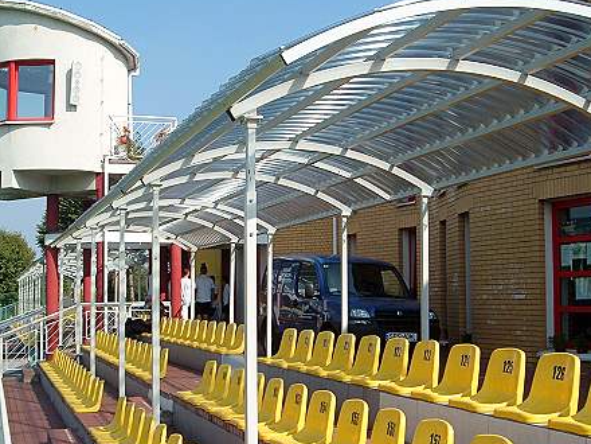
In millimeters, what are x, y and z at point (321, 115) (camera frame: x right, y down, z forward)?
(245, -1001, 9001)

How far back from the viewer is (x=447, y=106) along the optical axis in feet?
28.6

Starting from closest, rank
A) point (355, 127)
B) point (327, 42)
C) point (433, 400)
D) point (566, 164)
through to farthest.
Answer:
point (327, 42), point (433, 400), point (355, 127), point (566, 164)

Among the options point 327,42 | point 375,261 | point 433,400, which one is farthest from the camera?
point 375,261

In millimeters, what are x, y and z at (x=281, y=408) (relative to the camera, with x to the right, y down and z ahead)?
(-131, 1732, 8863)

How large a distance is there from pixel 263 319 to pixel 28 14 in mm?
13681

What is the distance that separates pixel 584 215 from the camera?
14.4 m

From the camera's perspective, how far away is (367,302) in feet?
51.3

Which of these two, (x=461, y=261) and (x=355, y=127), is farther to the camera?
(x=461, y=261)

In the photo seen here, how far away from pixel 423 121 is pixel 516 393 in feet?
10.1

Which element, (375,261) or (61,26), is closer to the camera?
(375,261)

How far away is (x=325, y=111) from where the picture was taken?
350 inches

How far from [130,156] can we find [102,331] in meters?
4.91

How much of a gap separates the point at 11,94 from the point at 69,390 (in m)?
12.5

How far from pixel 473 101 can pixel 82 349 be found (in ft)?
50.6

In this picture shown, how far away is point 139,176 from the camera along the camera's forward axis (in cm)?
965

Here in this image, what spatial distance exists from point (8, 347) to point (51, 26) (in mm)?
8922

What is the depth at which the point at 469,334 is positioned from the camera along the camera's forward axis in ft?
54.5

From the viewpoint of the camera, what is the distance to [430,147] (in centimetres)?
1005

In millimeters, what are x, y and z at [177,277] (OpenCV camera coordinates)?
(-3277, 1554, 26555)

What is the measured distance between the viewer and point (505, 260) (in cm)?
1587

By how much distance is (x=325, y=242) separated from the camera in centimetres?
2541

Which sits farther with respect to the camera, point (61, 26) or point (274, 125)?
point (61, 26)
